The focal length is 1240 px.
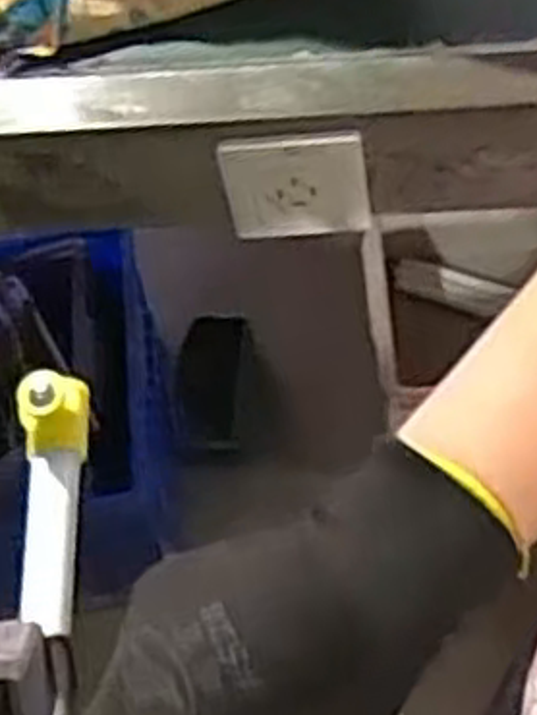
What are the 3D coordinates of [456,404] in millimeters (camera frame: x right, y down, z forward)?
(61, 15, 403)

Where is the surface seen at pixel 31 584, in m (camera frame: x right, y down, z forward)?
(-0.081, 0.077, 0.448)

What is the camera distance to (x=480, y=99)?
2.385 feet

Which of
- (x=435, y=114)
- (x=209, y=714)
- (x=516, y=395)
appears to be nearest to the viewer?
(x=209, y=714)

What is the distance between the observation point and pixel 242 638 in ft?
1.20

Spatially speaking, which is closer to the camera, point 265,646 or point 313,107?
point 265,646

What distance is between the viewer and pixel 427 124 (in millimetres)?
738

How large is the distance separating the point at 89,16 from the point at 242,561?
0.49 metres

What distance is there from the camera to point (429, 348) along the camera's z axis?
177.0 cm

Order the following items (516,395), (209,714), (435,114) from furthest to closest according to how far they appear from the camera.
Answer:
(435,114), (516,395), (209,714)

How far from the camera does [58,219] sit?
0.83 meters

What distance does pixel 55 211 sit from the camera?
0.82 metres

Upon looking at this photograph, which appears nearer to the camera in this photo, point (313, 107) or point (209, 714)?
point (209, 714)

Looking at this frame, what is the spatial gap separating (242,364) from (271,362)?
0.05m

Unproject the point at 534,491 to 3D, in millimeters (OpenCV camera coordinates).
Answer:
(81, 41, 387)

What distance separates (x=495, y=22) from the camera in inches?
33.41

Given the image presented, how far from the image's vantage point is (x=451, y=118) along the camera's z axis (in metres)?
0.73

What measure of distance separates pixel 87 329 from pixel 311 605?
109.3cm

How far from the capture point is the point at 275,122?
2.433 feet

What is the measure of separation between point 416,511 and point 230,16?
510 mm

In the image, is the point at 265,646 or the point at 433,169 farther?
the point at 433,169

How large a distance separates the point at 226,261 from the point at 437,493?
4.380 ft

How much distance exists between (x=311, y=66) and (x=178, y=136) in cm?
9.4
